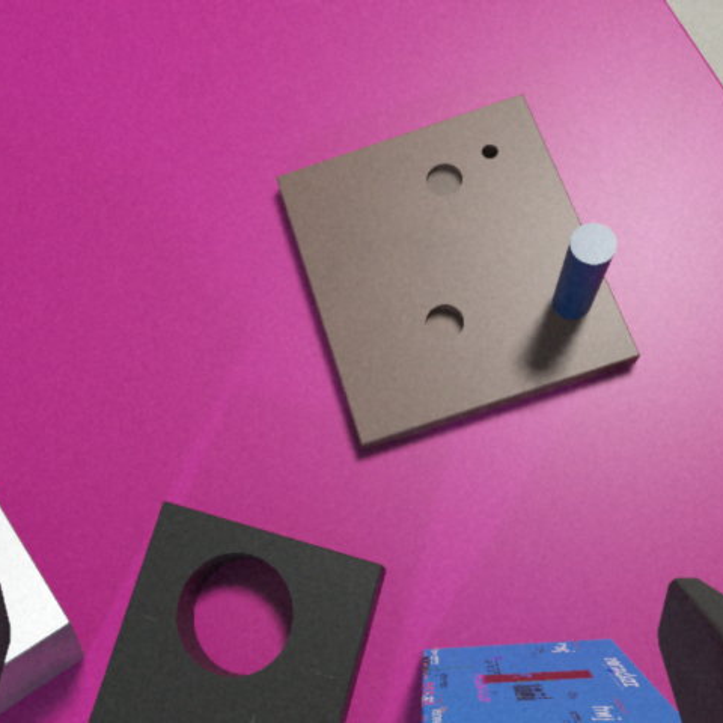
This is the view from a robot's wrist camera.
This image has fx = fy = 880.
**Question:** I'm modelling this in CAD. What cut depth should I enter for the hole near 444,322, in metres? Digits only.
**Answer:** 0.005

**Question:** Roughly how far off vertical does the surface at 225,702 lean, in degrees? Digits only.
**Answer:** 90

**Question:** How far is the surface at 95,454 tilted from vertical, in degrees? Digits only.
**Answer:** 90

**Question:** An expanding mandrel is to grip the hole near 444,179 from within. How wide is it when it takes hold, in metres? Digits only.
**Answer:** 0.013

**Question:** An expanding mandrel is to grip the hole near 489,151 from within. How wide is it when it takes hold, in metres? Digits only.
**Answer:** 0.006

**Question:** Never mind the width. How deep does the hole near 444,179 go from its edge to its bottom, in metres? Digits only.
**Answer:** 0.003

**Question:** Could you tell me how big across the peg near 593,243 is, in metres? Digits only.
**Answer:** 0.013

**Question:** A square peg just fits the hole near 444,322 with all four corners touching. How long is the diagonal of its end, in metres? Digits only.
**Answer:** 0.013

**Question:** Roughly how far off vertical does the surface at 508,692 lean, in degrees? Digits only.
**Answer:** 13

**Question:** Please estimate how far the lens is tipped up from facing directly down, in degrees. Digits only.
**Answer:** 18

